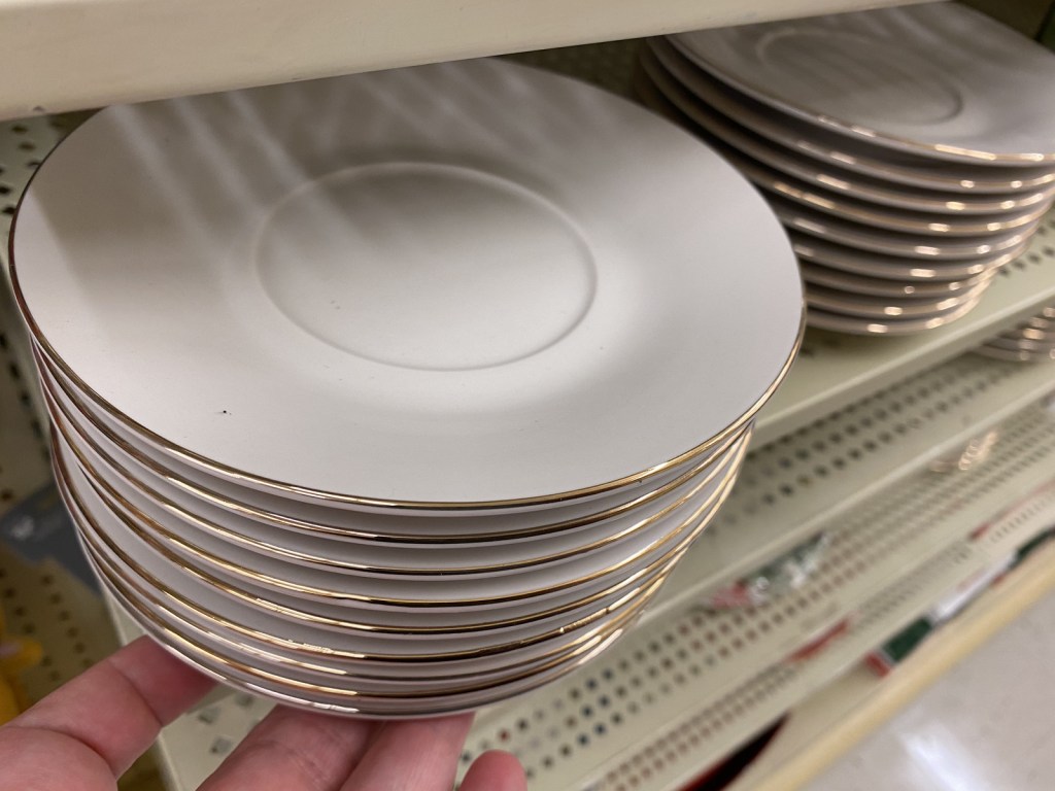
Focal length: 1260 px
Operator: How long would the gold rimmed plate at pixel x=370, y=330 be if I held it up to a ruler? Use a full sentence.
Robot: The span of the gold rimmed plate at pixel x=370, y=330 along its longest direction is 153mm.
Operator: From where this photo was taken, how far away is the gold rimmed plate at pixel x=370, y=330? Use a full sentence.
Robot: Measured from the camera, the gold rimmed plate at pixel x=370, y=330 is 241mm away.
